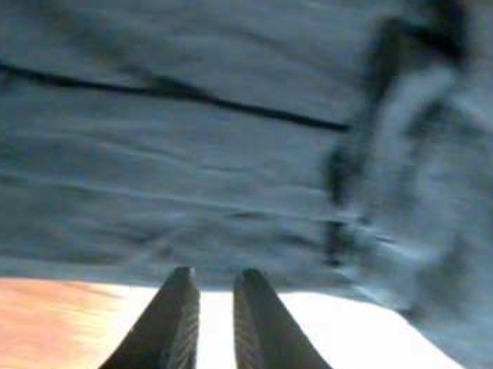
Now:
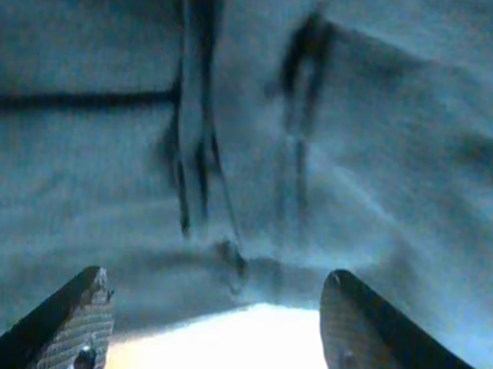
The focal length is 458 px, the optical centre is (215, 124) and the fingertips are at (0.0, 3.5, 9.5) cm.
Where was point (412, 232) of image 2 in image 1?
[468, 229]
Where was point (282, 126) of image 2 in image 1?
[409, 156]
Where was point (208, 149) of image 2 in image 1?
[360, 161]
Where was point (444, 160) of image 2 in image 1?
[491, 189]
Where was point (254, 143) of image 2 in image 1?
[390, 163]
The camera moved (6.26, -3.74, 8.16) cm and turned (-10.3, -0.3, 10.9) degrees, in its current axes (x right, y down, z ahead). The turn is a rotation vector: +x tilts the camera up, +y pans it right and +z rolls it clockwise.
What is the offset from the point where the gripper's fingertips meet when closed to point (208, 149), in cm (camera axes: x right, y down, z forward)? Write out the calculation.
Same point in image 1: (360, 161)
Lens distortion: small
Without the rotation = (360, 161) rotated by (10.3, 0.3, -10.9) degrees = (360, 50)
Disparity in x = 360 - 208 = 152 px
Pixels from centre = 360 - 215 = 145 px
Depth = (focal length * move right - pixels from centre * move ahead) / disparity = (458 * 6.26 - 145 * 8.16) / 152 = (2867.08 - 1183.2) / 152 = 1683.88 / 152 = 11.1 cm
Right of the camera = (x - centre x) * depth / focal length = (208 - 215) * 11.1 / 458 = -0.2 cm
Down from the camera = (y - centre y) * depth / focal length = (149 - 124) * 11.1 / 458 = 0.6 cm
From the fingertips = (right, down, depth) - fingertips = (-0.2, 0.6, 11.1) - (0.0, 3.5, 9.5) = (-0.2, -2.9, 1.6) cm
Between the fingers? no
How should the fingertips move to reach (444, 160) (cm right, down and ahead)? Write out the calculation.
Same point in image 1: (491, 189)
Lens distortion: small
Without the rotation = (491, 189) rotated by (10.3, 0.3, -10.9) degrees = (494, 53)
Disparity in y = 53 - 160 = -107 px
Pixels from centre = 53 - 124 = -71 px
Depth = (focal length * move down - pixels from centre * move ahead) / disparity = (458 * (-3.74) - (-71) * 8.16) / (-107) = (-1712.92 - (-579.36)) / (-107) = -1133.56 / (-107) = 10.6 cm
Right of the camera = (x - centre x) * depth / focal length = (444 - 215) * 10.6 / 458 = 5.3 cm
Down from the camera = (y - centre y) * depth / focal length = (160 - 124) * 10.6 / 458 = 0.8 cm
From the fingertips = (right, down, depth) - fingertips = (5.3, 0.8, 10.6) - (0.0, 3.5, 9.5) = (5.3, -2.7, 1.1) cm
Between the fingers? no
